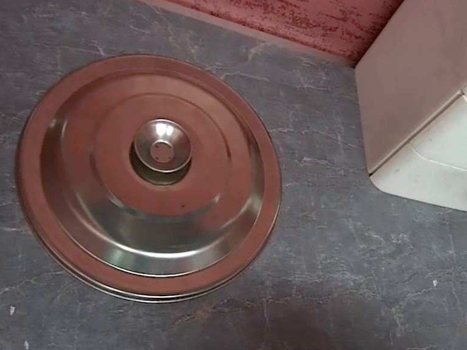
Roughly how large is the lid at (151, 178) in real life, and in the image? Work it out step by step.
Real size ≈ 25.8 cm
Endpoints: (26, 125), (270, 230)
Apparent size = √((270 - 26)² + (230 - 125)²) = 266 px
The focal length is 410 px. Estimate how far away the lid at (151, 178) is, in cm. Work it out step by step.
Depth = focal length × real size / apparent size = 410 × 25.8 / 266 = 39.8 cm
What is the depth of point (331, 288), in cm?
42.1
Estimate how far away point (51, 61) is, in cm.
43.8
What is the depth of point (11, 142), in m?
0.386
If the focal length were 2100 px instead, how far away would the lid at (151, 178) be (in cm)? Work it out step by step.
Depth = focal length × real size / apparent size = 2100 × 25.8 / 266 = 203.7 cm
